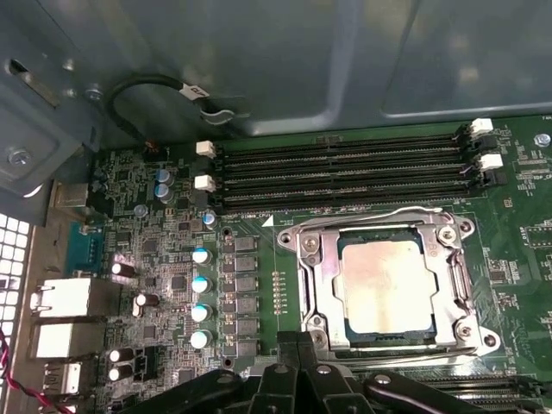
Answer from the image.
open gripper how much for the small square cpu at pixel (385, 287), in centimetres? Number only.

4.9

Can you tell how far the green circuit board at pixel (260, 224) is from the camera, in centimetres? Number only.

18.7

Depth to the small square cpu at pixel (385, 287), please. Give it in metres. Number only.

0.165

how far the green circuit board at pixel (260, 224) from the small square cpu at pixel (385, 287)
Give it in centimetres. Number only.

7.2

